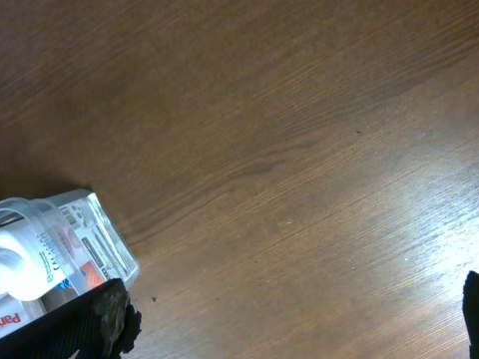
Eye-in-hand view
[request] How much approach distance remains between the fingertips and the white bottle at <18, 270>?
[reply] About 11.9 centimeters
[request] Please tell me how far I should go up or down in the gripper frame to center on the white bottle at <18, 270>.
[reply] Down by 9.4 centimeters
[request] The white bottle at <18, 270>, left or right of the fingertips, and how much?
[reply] Left by 20.2 centimeters
